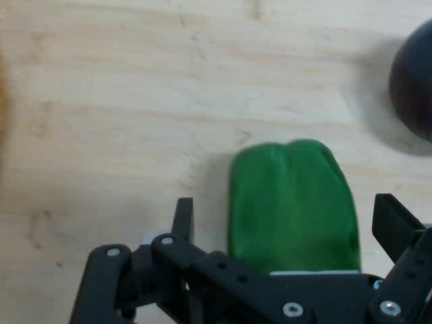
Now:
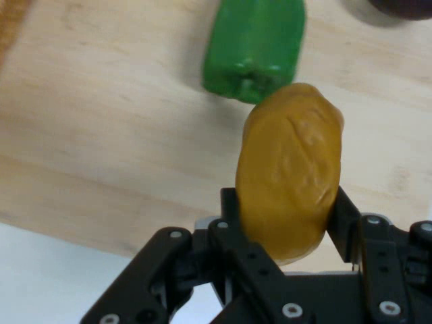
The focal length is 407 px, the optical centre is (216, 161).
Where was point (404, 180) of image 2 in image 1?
out of view
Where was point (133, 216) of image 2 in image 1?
out of view
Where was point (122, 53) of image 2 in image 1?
hidden
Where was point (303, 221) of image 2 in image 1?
out of view
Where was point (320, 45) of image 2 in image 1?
[365, 196]
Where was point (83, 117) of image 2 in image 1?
out of view
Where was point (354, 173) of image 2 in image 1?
out of view
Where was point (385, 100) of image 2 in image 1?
out of view
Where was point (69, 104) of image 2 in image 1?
out of view
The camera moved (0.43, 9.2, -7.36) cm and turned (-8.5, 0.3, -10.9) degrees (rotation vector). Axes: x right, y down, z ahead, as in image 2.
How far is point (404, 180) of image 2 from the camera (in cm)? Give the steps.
Match in image 1: out of view, so can't triangulate
Estimated depth ≈ 30.9 cm
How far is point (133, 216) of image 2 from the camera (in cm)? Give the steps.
Match in image 1: out of view, so can't triangulate
Estimated depth ≈ 28.6 cm
